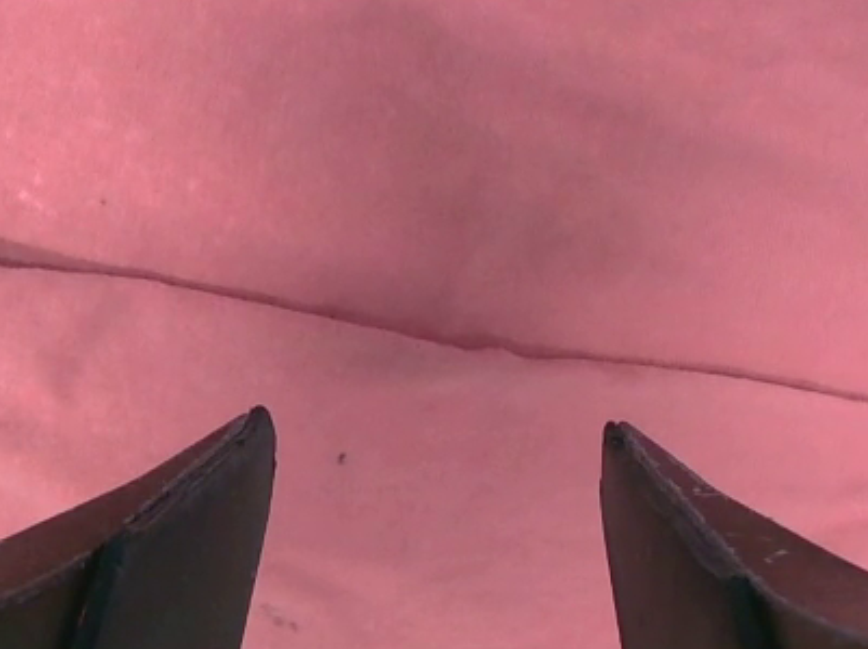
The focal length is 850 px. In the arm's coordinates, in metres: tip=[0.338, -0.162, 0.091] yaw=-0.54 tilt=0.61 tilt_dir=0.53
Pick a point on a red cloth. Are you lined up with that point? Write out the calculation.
Red cloth: pixel (754, 124)
Going straight down, the gripper lands at: (352, 302)
Error right in the image: about 0.113 m
Error up in the image: about 0.043 m
Image right, in the arm's axes = (cos(yaw), sin(yaw)) = (cos(-0.54), sin(-0.54)) = (0.858, -0.514)
Image up, in the arm's axes = (-sin(yaw), cos(yaw)) = (0.514, 0.858)
Move = error right * image right + error up * image up = 0.113 * (0.858, -0.514) + 0.043 * (0.514, 0.858) = (0.119, -0.021) m
New position = tip + move = (0.338, -0.162) + (0.119, -0.021) = (0.457, -0.183) m
Distance to move = sqrt(0.119^2 + (-0.021)^2) = 0.121 m
Lined up (within 0.02 m)? 0.121 >= 0.02, so no
